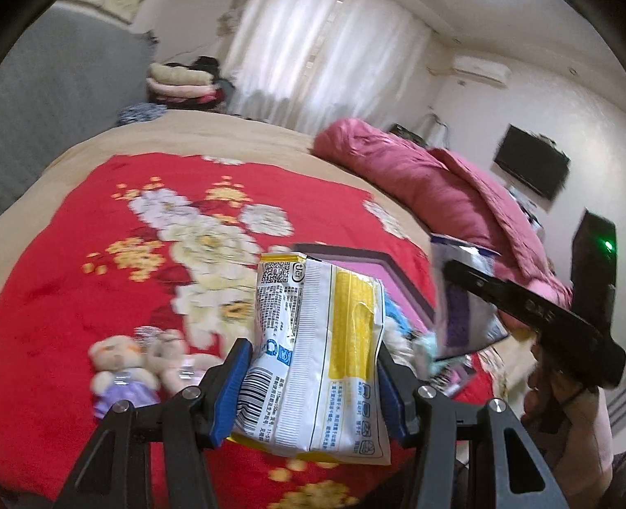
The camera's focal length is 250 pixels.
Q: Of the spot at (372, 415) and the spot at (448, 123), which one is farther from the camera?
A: the spot at (448, 123)
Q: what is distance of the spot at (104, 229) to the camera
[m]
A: 0.31 meters
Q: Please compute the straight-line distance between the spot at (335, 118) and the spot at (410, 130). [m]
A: 1.21 meters
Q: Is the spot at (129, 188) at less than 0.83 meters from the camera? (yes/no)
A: yes
